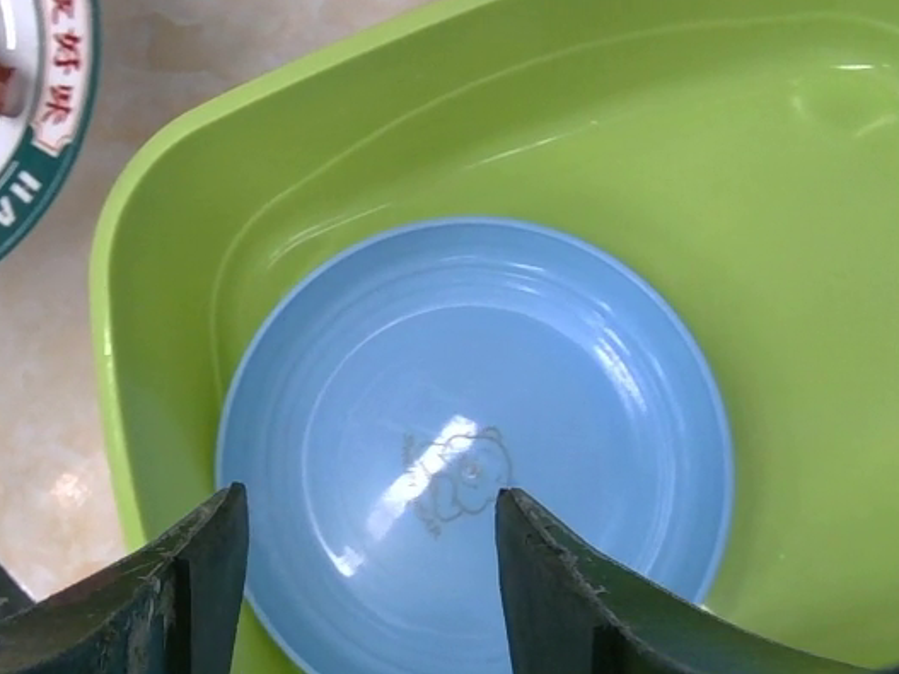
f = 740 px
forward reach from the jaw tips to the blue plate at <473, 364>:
0.137 meters.
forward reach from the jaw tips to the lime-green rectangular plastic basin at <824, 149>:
0.192 meters.
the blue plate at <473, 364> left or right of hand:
Right.
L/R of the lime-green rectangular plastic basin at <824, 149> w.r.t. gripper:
Right.
